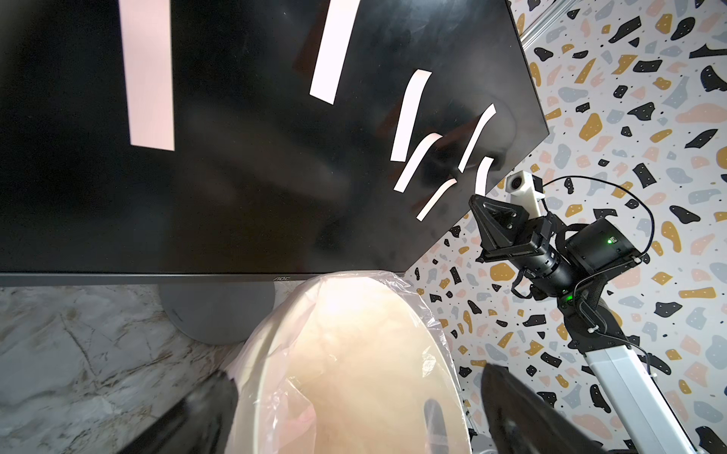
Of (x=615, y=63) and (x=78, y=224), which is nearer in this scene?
(x=78, y=224)

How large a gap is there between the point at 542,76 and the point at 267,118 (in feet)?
2.659

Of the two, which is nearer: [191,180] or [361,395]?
[191,180]

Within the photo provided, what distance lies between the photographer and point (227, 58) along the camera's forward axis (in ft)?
0.491

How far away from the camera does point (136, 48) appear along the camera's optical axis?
13.0cm

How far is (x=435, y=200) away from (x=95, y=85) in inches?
14.27

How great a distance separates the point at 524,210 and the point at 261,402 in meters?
0.394

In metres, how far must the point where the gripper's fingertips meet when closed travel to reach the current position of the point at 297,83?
0.176

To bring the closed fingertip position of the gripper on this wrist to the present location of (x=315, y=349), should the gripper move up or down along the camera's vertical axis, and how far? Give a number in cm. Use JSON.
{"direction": "down", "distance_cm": 12.1}

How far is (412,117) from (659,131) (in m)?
0.674

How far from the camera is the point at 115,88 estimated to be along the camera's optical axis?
0.138 metres

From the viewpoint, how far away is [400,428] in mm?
340

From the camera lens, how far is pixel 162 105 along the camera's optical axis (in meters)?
0.149

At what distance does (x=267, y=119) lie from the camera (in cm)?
18.5

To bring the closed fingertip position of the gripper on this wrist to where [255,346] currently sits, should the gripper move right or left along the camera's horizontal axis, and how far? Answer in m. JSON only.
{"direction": "left", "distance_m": 0.080}

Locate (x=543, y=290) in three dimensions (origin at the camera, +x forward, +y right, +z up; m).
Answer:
(0.406, 0.293, -0.084)

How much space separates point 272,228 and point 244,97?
130 mm

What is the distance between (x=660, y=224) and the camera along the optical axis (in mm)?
551

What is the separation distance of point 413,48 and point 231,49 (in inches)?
5.14

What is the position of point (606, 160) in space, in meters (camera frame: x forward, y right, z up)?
(0.599, 0.582, 0.163)

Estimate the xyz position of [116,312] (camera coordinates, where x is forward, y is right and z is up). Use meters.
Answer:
(0.364, -0.349, -0.105)

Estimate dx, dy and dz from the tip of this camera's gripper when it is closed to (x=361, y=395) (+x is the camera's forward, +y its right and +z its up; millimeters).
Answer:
(287, 3, -177)

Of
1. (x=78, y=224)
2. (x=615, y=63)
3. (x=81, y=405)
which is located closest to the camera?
(x=78, y=224)

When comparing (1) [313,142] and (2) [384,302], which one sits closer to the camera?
(1) [313,142]

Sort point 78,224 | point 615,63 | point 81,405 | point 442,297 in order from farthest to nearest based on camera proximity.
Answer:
point 442,297 → point 615,63 → point 81,405 → point 78,224

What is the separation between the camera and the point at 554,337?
0.661 m

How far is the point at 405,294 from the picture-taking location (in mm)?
318
